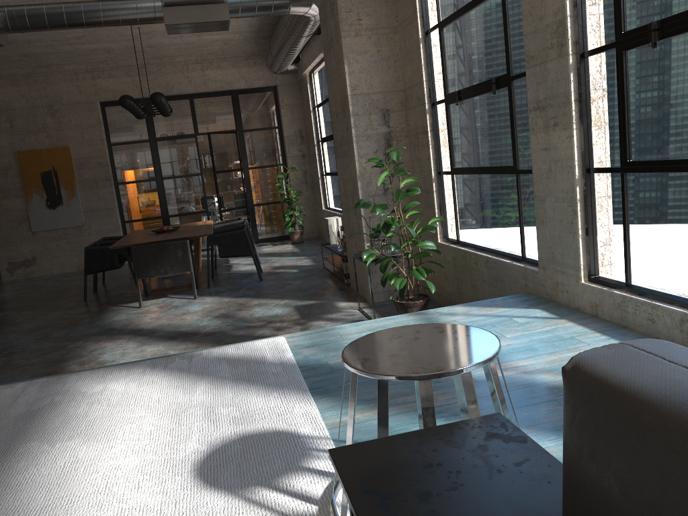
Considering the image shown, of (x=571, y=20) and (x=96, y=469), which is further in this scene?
(x=571, y=20)

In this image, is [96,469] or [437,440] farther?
[96,469]

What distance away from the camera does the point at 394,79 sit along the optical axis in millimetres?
5916

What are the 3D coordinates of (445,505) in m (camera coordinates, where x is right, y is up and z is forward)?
(0.18, -0.45, 1.07)

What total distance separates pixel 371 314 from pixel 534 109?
2.68 meters

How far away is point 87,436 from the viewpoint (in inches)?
98.8

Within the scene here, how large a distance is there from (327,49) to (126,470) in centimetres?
524

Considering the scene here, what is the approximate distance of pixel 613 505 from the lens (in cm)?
78

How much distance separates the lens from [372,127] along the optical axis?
234 inches

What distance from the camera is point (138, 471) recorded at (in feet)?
7.06

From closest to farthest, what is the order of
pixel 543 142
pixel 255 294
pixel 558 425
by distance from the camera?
pixel 558 425 → pixel 543 142 → pixel 255 294

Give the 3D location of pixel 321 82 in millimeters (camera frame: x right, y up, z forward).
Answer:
(-383, 2990, 10139)

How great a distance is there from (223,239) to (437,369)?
6.78 metres

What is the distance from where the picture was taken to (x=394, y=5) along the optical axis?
5818 mm

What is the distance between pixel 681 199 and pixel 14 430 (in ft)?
10.5

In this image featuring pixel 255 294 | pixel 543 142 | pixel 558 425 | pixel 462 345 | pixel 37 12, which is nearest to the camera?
pixel 462 345

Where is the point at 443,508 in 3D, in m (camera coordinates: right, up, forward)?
(0.18, -0.45, 1.06)

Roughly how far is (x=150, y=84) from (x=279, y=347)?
9.34 meters

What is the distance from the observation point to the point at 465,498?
1.09 metres

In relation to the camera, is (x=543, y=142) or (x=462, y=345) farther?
(x=543, y=142)

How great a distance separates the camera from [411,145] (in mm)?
5955

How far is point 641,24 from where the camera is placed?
279 centimetres

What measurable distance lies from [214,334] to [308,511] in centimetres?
405
